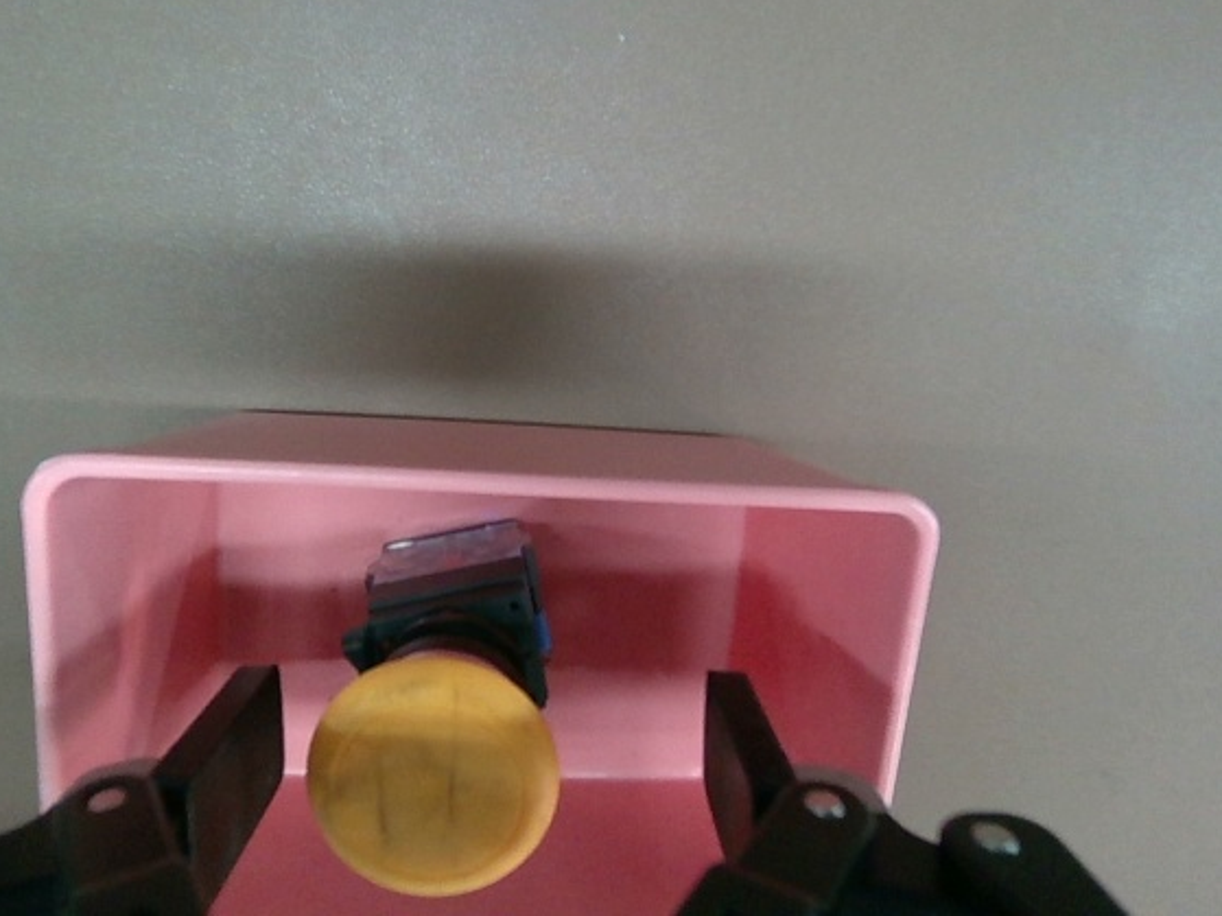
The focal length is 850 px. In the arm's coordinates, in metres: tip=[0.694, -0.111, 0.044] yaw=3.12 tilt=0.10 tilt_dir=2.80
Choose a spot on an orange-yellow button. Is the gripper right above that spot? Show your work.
Orange-yellow button: at (431, 757)
Going straight down, the gripper lands at: (500, 702)
Offset right in the image ≈ -0.012 m
Offset up in the image ≈ 0.011 m, after correcting for the viewing angle (in raw pixels, the point is below the landing spot)
Image right, in the arm's axes = (cos(yaw), sin(yaw)) = (cos(3.12), sin(3.12)) = (-1.000, 0.022)
Image up, in the arm's axes = (-sin(yaw), cos(yaw)) = (-0.022, -1.000)
Move = offset right × image right + offset up × image up = -0.012 × (-1.000, 0.022) + 0.011 × (-0.022, -1.000) = (0.012, -0.011) m
New position = tip + move = (0.694, -0.111) + (0.012, -0.011) = (0.706, -0.122) m
Distance to move = √(0.012² + (-0.011)²) = 0.016 m
Lined up (within 0.02 m)? 0.016 < 0.02, so yes
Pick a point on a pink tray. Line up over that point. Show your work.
Pink tray: at (208, 549)
Going straight down, the gripper lands at: (500, 702)
Offset right in the image ≈ -0.064 m
Offset up in the image ≈ 0.021 m
Image right, in the arm's axes = (cos(yaw), sin(yaw)) = (cos(3.12), sin(3.12)) = (-1.000, 0.022)
Image up, in the arm's axes = (-sin(yaw), cos(yaw)) = (-0.022, -1.000)
Move = offset right × image right + offset up × image up = -0.064 × (-1.000, 0.022) + 0.021 × (-0.022, -1.000) = (0.064, -0.022) m
New position = tip + move = (0.694, -0.111) + (0.064, -0.022) = (0.758, -0.133) m
Distance to move = √(0.064² + (-0.022)²) = 0.068 m
Lined up before the move (within 0.02 m)? 0.068 ≥ 0.02, so no
